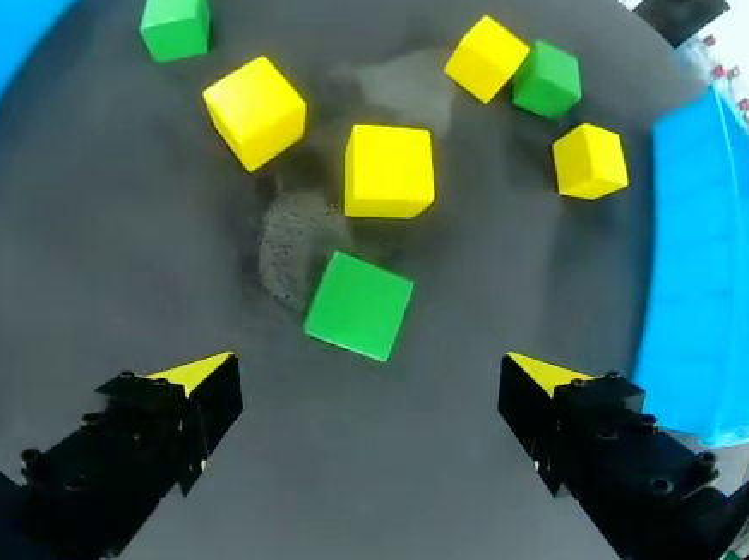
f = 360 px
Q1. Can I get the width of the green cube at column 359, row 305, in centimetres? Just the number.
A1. 3.0

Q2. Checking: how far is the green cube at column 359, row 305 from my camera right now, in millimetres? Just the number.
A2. 118

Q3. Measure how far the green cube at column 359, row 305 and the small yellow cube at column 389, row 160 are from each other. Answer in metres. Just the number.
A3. 0.052

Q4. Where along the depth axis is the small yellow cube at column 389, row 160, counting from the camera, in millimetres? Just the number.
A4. 127

